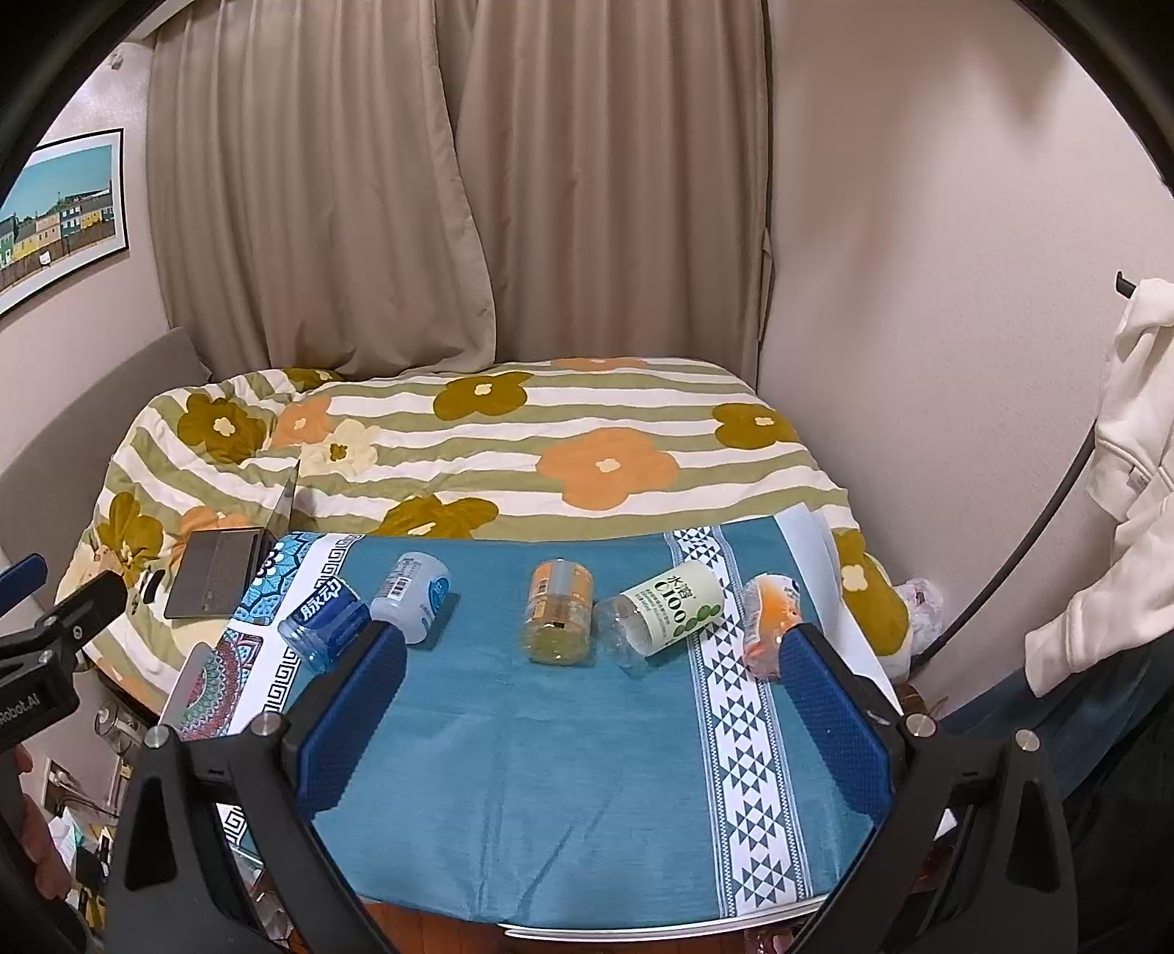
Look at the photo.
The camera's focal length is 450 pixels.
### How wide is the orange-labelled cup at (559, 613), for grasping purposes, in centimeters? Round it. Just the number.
6

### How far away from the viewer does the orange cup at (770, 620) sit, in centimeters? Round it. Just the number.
36

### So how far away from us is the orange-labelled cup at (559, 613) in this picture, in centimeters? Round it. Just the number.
37

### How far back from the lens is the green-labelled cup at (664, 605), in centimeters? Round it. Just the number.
37

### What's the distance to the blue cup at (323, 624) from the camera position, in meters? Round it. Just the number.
0.35

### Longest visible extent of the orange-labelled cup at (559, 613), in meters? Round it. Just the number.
0.10

